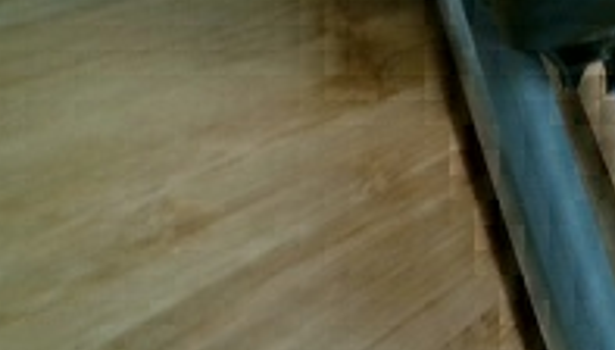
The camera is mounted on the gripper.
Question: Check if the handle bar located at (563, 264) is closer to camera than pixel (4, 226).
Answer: Nope

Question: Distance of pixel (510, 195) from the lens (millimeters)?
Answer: Somewhere near 179 mm.

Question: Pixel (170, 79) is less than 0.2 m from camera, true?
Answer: Yep

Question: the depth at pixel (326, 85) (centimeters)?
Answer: Maybe 16.9 cm.

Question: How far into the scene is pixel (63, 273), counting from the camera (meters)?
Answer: Roughly 0.132 m.

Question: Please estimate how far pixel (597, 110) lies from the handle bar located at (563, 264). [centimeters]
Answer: Around 5.8 cm, point to point.

